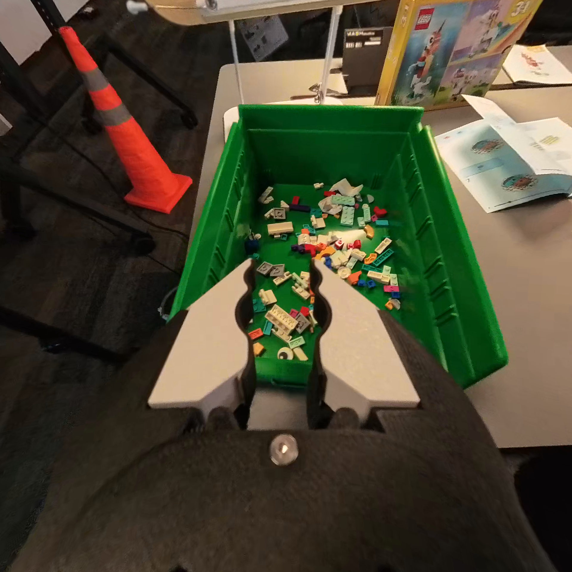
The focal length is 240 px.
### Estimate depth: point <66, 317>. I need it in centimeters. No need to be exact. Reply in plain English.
Seen from the camera, point <66, 317> lies at a depth of 108 centimeters.

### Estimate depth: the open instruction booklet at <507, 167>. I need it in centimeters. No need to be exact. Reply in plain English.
Seen from the camera, the open instruction booklet at <507, 167> lies at a depth of 35 centimeters.

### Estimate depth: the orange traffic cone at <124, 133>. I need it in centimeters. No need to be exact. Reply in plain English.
Seen from the camera, the orange traffic cone at <124, 133> lies at a depth of 110 centimeters.

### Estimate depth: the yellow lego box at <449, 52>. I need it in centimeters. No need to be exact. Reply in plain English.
Seen from the camera, the yellow lego box at <449, 52> lies at a depth of 37 centimeters.

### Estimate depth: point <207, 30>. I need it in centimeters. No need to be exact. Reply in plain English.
Seen from the camera, point <207, 30> lies at a depth of 255 centimeters.

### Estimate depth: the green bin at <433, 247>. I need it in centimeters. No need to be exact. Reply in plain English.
Seen from the camera, the green bin at <433, 247> lies at a depth of 22 centimeters.

